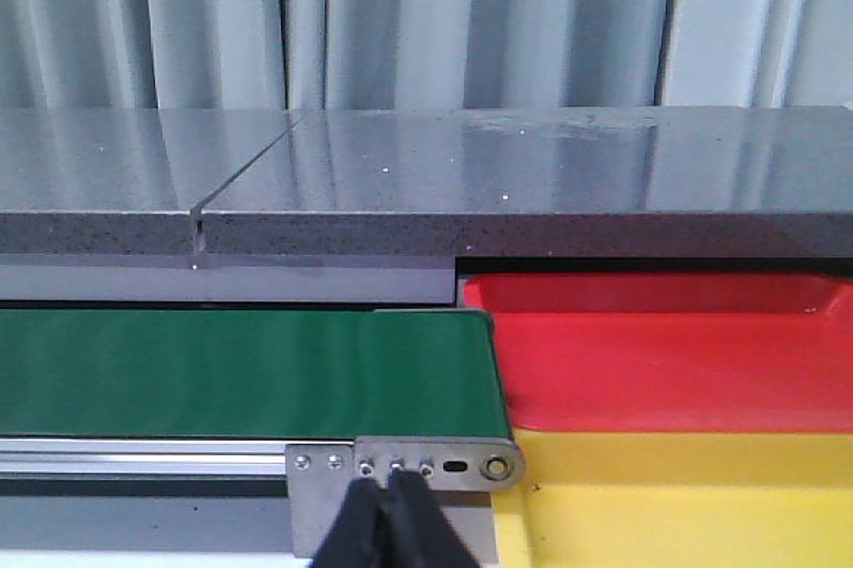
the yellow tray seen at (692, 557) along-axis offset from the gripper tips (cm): 20
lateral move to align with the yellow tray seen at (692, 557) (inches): right: 6
